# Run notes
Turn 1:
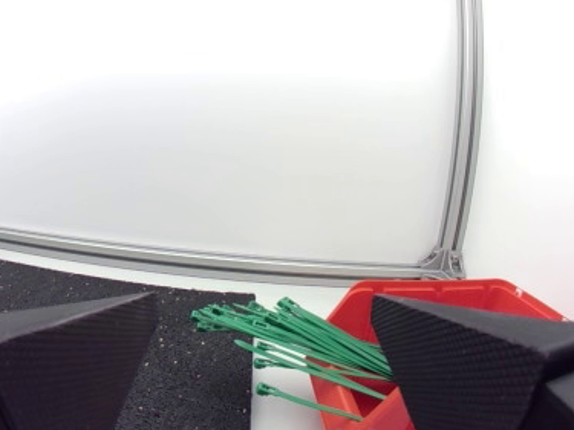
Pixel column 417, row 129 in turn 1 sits 61.8 cm from the camera.
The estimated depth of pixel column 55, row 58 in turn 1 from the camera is 53.3 cm.
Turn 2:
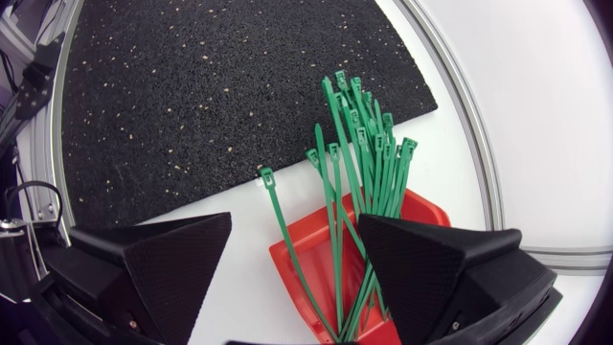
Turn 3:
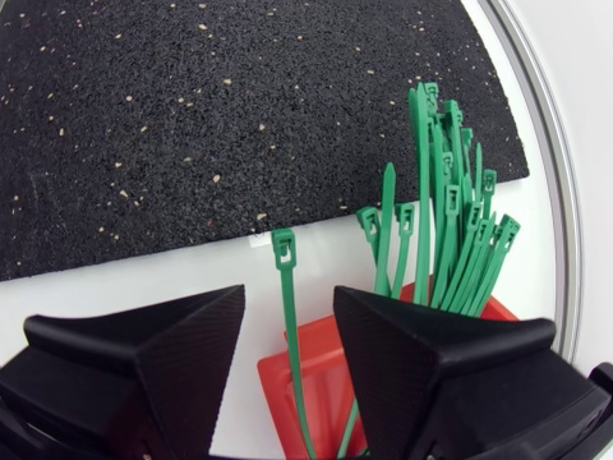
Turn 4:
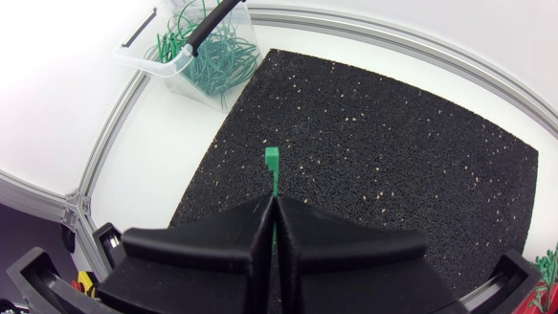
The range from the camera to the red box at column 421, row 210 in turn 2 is 17.4 cm.
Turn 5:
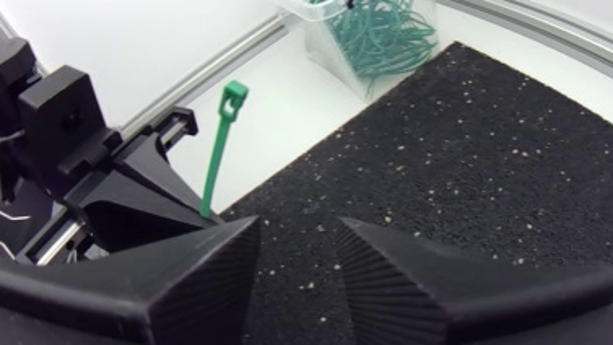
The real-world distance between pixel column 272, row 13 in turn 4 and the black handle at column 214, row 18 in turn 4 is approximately 23.9 cm.
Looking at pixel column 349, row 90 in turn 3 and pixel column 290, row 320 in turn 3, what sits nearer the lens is pixel column 290, row 320 in turn 3.
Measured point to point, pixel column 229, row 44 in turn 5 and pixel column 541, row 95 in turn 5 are 60.7 cm apart.
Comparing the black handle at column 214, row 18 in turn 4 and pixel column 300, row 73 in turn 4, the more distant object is pixel column 300, row 73 in turn 4.
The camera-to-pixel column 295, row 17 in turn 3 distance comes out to 19.6 cm.
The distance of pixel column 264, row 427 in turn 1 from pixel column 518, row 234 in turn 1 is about 45.5 cm.
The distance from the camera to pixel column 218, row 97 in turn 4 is 35.7 cm.
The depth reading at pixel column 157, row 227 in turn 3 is 16.9 cm.
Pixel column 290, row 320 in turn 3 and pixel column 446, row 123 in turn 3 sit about 11.9 cm from each other.
